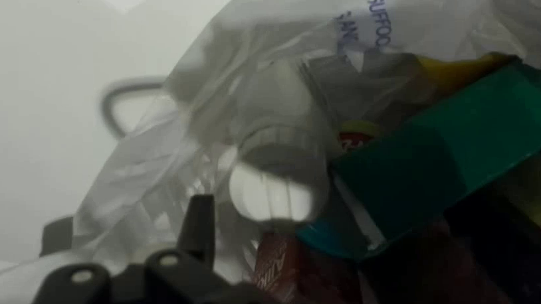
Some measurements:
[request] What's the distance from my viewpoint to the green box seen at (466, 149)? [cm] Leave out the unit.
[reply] 18.2
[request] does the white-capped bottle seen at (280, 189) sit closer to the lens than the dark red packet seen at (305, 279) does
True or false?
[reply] True.
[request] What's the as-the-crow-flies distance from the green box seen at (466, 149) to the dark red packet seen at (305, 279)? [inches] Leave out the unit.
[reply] 3.7
